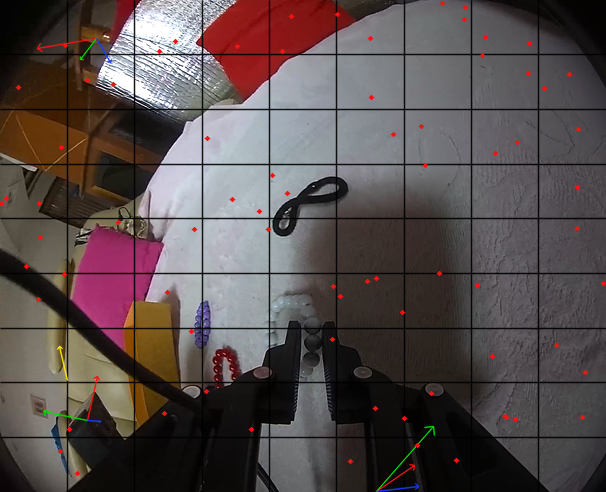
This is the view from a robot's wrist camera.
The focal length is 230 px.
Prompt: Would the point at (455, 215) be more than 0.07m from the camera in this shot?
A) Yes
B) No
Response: A) Yes

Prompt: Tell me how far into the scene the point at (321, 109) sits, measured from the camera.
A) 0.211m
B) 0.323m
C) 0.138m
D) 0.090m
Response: A) 0.211m

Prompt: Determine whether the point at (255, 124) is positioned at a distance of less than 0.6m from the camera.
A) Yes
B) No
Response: A) Yes

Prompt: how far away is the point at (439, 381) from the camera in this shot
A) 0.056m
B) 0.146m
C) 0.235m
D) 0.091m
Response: D) 0.091m

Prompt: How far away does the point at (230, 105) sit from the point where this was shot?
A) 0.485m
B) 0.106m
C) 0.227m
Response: A) 0.485m

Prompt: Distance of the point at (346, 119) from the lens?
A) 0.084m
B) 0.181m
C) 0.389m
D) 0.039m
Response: B) 0.181m

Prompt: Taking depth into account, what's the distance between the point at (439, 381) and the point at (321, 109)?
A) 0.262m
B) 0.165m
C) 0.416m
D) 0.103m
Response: A) 0.262m

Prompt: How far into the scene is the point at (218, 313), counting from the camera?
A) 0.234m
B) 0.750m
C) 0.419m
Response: A) 0.234m

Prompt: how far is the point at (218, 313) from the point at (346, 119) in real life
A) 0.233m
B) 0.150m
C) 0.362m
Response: A) 0.233m

